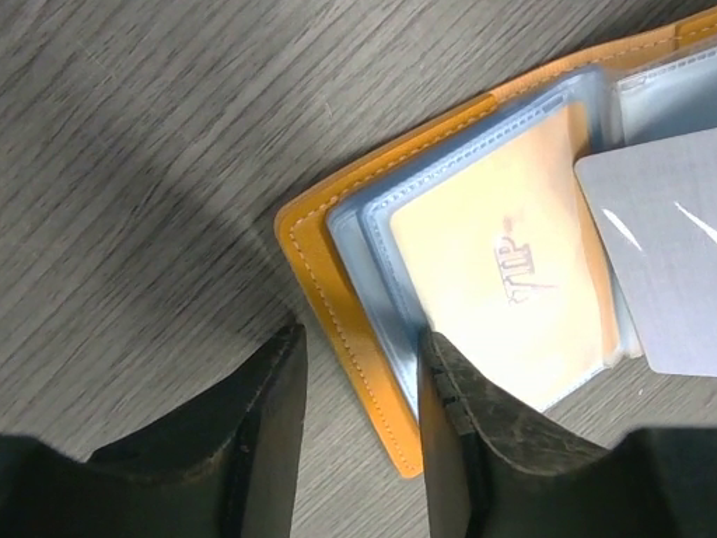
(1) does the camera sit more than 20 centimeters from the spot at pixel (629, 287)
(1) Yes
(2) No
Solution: (2) No
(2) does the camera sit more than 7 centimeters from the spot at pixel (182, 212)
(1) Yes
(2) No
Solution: (1) Yes
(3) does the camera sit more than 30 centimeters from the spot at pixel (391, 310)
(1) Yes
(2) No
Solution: (2) No
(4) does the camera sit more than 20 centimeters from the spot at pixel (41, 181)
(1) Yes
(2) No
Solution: (2) No
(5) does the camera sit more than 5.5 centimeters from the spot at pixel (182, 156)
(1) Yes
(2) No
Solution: (1) Yes
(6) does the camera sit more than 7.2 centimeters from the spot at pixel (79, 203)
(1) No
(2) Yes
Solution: (2) Yes
